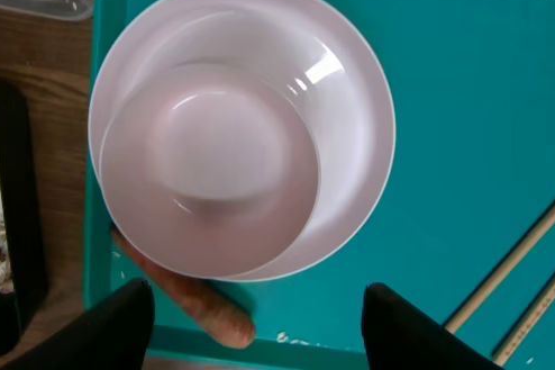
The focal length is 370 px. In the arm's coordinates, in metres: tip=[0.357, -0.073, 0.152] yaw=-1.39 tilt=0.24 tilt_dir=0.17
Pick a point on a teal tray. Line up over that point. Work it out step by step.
Teal tray: at (491, 36)
Going straight down, the gripper lands at: (257, 170)
Offset right in the image ~ 0.146 m
Offset up in the image ~ 0.087 m
Image right, in the arm's axes = (cos(yaw), sin(yaw)) = (cos(-1.39), sin(-1.39)) = (0.180, -0.984)
Image up, in the arm's axes = (-sin(yaw), cos(yaw)) = (0.984, 0.180)
Move = offset right * image right + offset up * image up = 0.146 * (0.180, -0.984) + 0.087 * (0.984, 0.180) = (0.112, -0.128) m
Target = tip + move = (0.357, -0.073) + (0.112, -0.128) = (0.469, -0.201) m
Length of the move = sqrt(0.112**2 + (-0.128)**2) = 0.170 m
Lined up before moving (within 0.02 m)? 0.170 >= 0.02, so no
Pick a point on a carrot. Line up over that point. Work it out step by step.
Carrot: at (211, 309)
Going straight down, the gripper lands at: (257, 170)
Offset right in the image ~ -0.029 m
Offset up in the image ~ -0.094 m
Image right, in the arm's axes = (cos(yaw), sin(yaw)) = (cos(-1.39), sin(-1.39)) = (0.180, -0.984)
Image up, in the arm's axes = (-sin(yaw), cos(yaw)) = (0.984, 0.180)
Move = offset right * image right + offset up * image up = -0.029 * (0.180, -0.984) + (-0.094) * (0.984, 0.180) = (-0.098, 0.012) m
Target = tip + move = (0.357, -0.073) + (-0.098, 0.012) = (0.259, -0.061) m
Length of the move = sqrt((-0.098)**2 + 0.012**2) = 0.099 m
Lined up before moving (within 0.02 m)? 0.099 >= 0.02, so no
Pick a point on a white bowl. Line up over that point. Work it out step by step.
White bowl: at (247, 23)
Going straight down, the gripper lands at: (257, 170)
Offset right in the image ~ -0.007 m
Offset up in the image ~ 0.092 m
Image right, in the arm's axes = (cos(yaw), sin(yaw)) = (cos(-1.39), sin(-1.39)) = (0.180, -0.984)
Image up, in the arm's axes = (-sin(yaw), cos(yaw)) = (0.984, 0.180)
Move = offset right * image right + offset up * image up = -0.007 * (0.180, -0.984) + 0.092 * (0.984, 0.180) = (0.089, 0.023) m
Target = tip + move = (0.357, -0.073) + (0.089, 0.023) = (0.446, -0.050) m
Length of the move = sqrt(0.089**2 + 0.023**2) = 0.092 m
Lined up before moving (within 0.02 m)? 0.092 >= 0.02, so no
